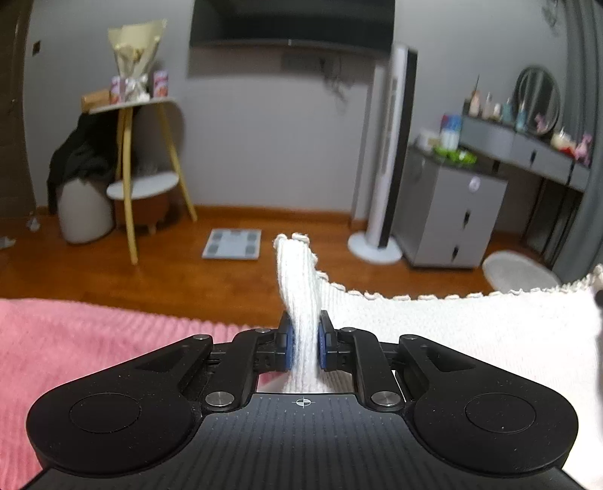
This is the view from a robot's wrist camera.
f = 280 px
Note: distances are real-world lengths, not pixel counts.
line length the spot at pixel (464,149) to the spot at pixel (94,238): 208 cm.
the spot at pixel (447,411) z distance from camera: 5 cm.
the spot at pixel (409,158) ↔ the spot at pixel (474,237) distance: 50 cm.
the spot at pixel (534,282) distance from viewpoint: 123 cm.
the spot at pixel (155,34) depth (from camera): 88 cm.
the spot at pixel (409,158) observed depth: 125 cm.
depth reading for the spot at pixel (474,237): 117 cm.
